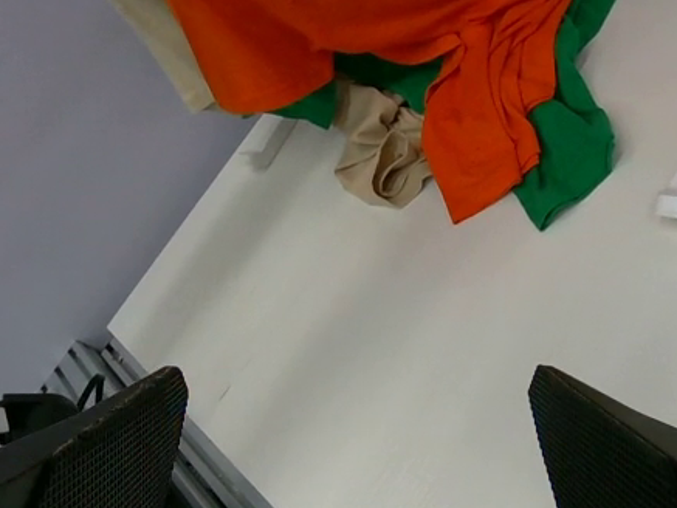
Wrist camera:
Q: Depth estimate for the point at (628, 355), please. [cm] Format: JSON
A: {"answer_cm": 37.9}
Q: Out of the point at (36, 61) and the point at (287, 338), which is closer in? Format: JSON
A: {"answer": "point at (287, 338)"}
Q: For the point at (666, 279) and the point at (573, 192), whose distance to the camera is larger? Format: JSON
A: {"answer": "point at (573, 192)"}
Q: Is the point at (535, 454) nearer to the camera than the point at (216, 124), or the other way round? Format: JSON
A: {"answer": "point at (535, 454)"}
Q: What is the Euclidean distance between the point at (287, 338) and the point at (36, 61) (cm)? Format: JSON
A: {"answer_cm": 43.9}
